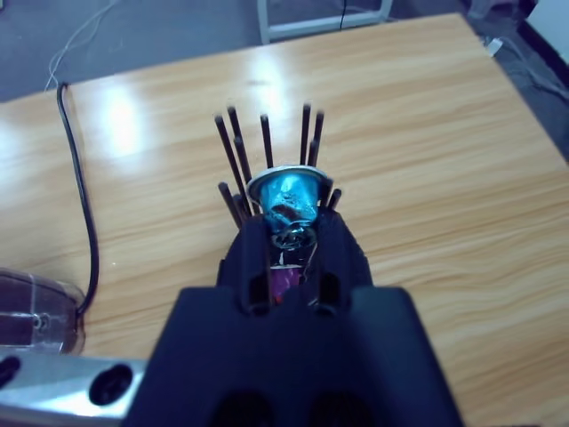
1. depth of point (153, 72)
approximately 40.5 cm
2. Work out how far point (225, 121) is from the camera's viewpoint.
approximately 37.1 cm
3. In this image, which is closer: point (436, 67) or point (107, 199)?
point (107, 199)
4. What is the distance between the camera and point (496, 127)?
approximately 36.4 cm
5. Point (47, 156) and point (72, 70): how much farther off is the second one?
approximately 110.8 cm
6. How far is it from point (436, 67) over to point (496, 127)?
approximately 13.2 cm
